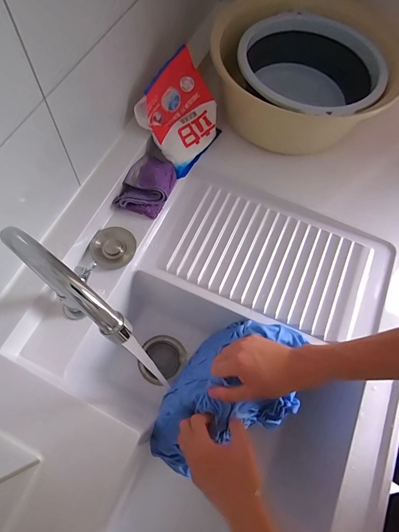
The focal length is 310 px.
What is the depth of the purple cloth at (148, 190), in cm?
60.9
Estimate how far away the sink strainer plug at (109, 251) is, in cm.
56.8
